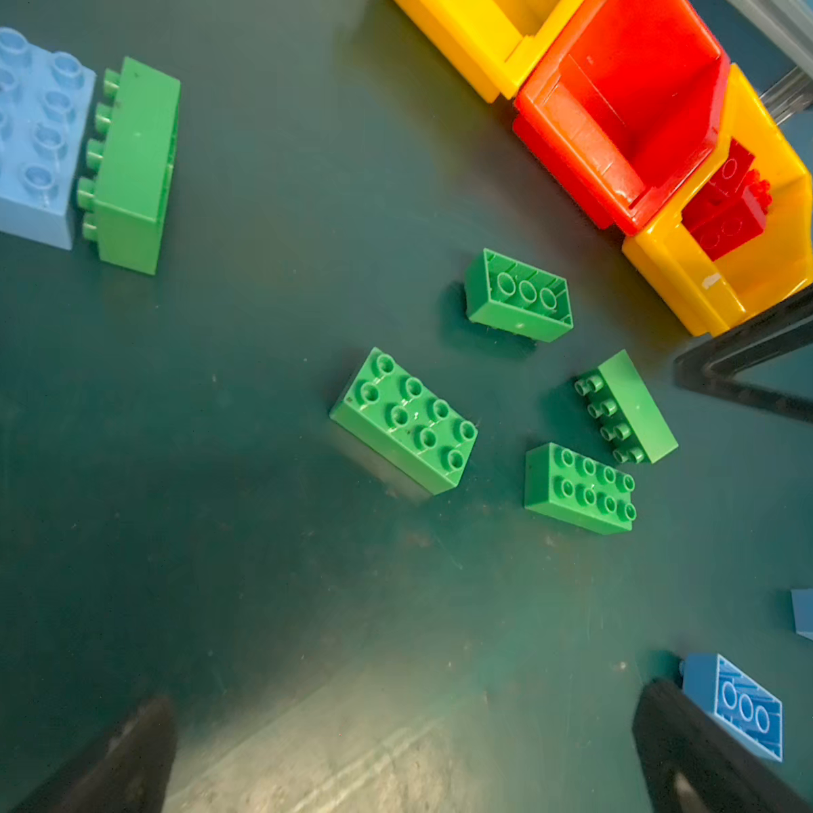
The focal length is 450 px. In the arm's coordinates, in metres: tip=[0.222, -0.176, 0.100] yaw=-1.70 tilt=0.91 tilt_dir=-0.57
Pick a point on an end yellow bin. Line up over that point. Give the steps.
End yellow bin: at (728, 303)
Spot straight below the gripper: (273, 669)
Error right in the picture ≈ 0.305 m
Error up in the picture ≈ 0.220 m
Picture right, in the arm's axes = (cos(yaw), sin(yaw)) = (cos(-1.70), sin(-1.70)) = (-0.129, -0.992)
Picture up, in the arm's axes = (-sin(yaw), cos(yaw)) = (0.992, -0.129)
Move = error right · picture right + error up · picture up = 0.305 · (-0.129, -0.992) + 0.220 · (0.992, -0.129) = (0.179, -0.331) m
Target = tip + move = (0.222, -0.176) + (0.179, -0.331) = (0.401, -0.507) m
Length of the move = √(0.179² + (-0.331)²) = 0.376 m
Lined up to begin with (within 0.02 m)? 0.376 ≥ 0.02, so no
